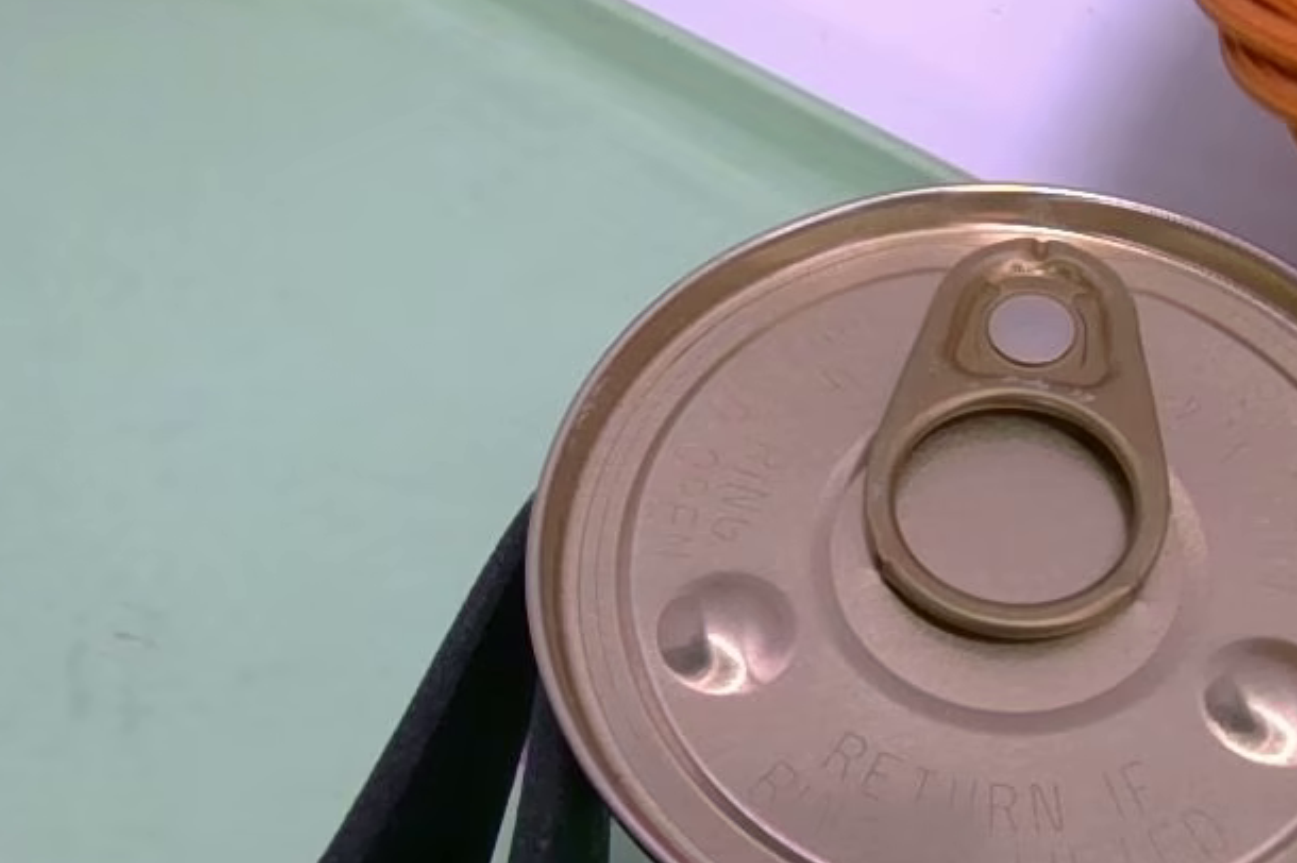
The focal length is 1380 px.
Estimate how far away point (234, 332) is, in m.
0.21
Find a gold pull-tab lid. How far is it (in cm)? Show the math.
Pixel: (1028, 349)
Edges: (872, 438), (1159, 438)
Size in pixels = 1159 - 872 = 287 px
Physical size ~ 2.0 cm
Distance = focal length * physical size / size in pixels = 1380 * 2.0 / 287 = 9.6 cm
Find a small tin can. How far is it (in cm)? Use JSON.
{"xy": [1019, 572], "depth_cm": 9.4}
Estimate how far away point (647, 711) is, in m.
0.09
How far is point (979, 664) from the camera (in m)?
0.09
